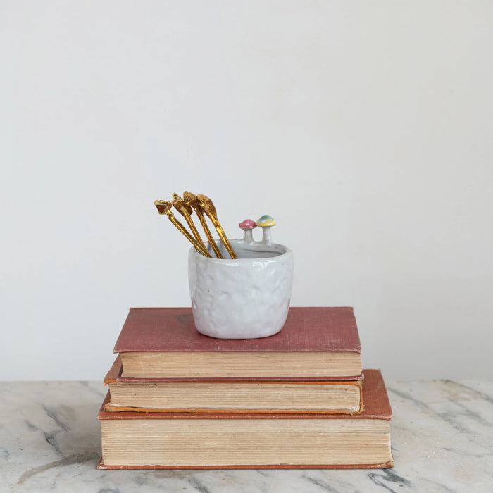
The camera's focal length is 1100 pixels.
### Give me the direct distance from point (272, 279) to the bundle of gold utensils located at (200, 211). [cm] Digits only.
9.4

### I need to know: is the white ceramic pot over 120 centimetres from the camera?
No

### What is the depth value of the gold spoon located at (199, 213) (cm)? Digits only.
94.2

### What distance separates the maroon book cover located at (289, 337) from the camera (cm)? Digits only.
91.4

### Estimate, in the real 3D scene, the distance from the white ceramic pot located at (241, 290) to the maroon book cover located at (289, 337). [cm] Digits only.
6.1

